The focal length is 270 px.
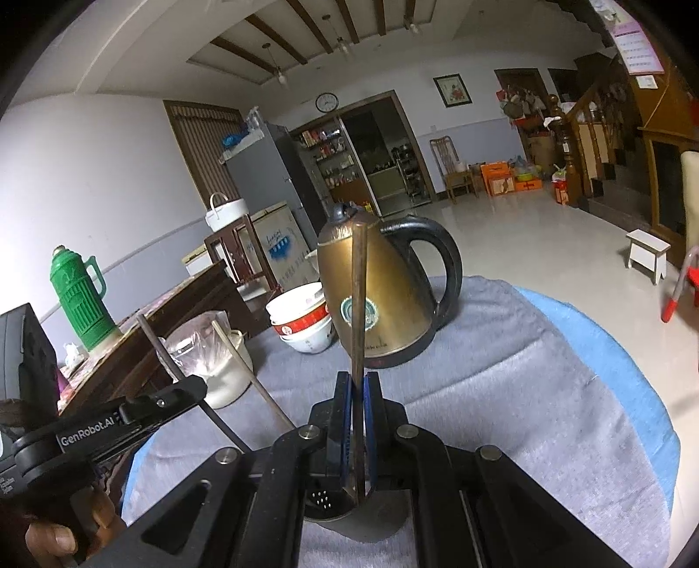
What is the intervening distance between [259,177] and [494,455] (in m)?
3.03

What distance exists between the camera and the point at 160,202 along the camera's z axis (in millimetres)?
1619

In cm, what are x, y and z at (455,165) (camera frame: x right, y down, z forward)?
(161.0, -227.6, 362.7)

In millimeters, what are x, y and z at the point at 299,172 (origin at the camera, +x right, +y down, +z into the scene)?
(-631, -1562, 2773)

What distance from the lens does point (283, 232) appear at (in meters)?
2.21

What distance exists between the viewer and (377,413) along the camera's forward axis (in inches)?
3.63

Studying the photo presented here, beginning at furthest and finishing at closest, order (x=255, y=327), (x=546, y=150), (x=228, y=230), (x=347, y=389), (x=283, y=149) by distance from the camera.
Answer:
(x=546, y=150) > (x=283, y=149) > (x=228, y=230) > (x=255, y=327) > (x=347, y=389)

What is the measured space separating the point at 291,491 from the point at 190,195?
8.667 ft

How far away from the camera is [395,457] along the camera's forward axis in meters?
0.07

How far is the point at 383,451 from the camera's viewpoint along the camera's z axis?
7.6cm

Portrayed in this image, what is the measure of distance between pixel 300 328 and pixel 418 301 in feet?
0.65

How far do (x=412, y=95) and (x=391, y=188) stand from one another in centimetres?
181.3

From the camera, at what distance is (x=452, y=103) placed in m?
3.18

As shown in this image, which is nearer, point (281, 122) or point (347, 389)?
point (347, 389)

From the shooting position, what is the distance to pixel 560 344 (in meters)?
0.27

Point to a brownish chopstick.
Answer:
[358,306]

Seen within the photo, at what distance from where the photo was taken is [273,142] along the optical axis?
7.562 feet

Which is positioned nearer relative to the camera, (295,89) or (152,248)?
(152,248)
